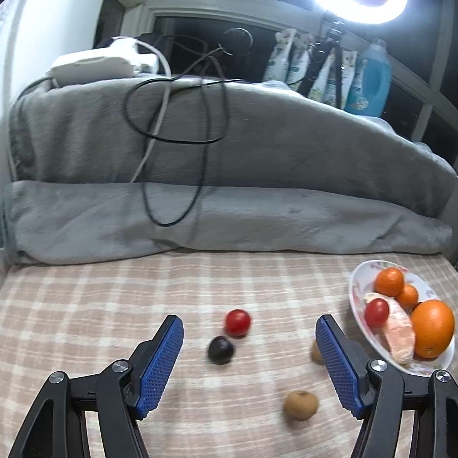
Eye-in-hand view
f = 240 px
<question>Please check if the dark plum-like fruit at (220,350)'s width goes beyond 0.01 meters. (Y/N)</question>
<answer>Y.</answer>
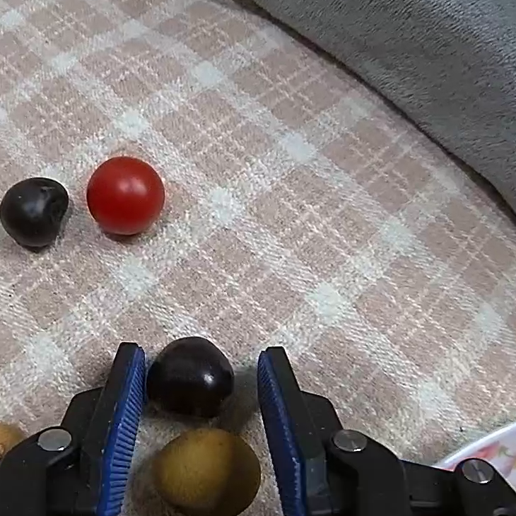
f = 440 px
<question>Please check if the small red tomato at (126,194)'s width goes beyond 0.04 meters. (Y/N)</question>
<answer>N.</answer>
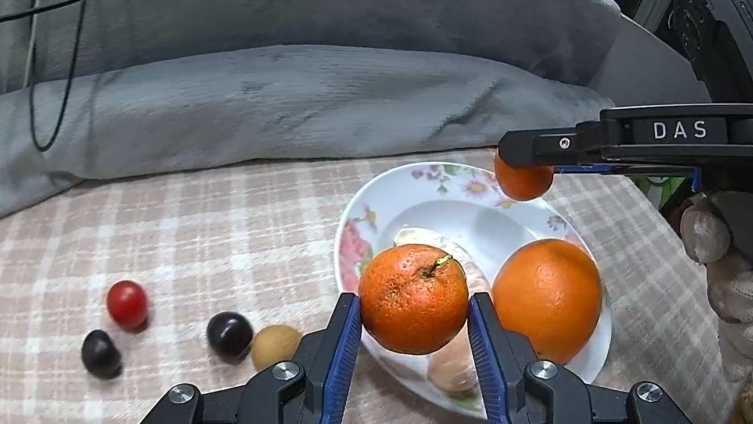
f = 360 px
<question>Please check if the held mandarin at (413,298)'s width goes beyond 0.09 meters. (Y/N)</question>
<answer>N.</answer>
